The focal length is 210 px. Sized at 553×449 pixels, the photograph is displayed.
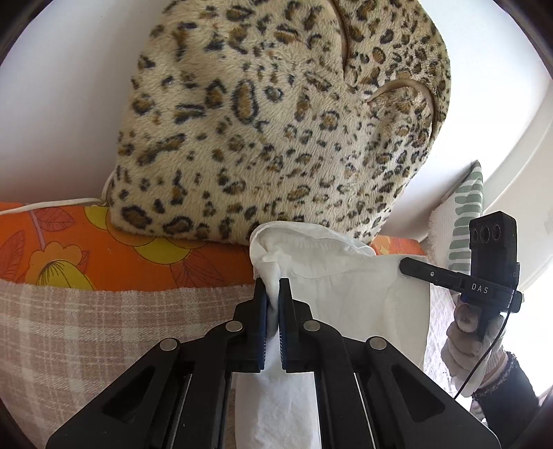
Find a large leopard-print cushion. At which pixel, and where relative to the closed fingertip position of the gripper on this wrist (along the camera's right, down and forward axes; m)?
[276,120], offset (0.003, -0.119, 0.019)

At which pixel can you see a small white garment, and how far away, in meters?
(345, 289), 0.180 meters

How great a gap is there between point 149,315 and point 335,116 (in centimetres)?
22.7

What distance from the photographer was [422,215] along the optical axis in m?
0.609

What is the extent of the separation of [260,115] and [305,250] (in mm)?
111

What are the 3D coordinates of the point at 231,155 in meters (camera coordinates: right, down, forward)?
(-0.033, -0.056, 0.154)

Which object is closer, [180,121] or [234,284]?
[180,121]

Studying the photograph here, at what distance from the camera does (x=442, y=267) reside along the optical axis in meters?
0.591

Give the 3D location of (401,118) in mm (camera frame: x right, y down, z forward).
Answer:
(148, -126, 185)

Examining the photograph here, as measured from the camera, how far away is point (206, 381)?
0.049 meters

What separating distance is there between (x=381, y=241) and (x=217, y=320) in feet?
1.284

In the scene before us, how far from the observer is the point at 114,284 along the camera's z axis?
0.122 m

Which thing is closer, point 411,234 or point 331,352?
point 331,352

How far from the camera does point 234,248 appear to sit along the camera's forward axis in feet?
0.671

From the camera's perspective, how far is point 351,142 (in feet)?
0.639

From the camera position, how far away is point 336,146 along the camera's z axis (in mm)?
189

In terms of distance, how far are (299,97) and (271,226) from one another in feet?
0.351

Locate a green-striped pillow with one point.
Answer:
[464, 213]

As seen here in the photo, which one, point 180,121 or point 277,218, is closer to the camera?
point 180,121

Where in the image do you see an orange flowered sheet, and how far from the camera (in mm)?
(104, 251), 132 mm

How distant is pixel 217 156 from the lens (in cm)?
15.0

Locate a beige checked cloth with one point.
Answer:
(104, 332)
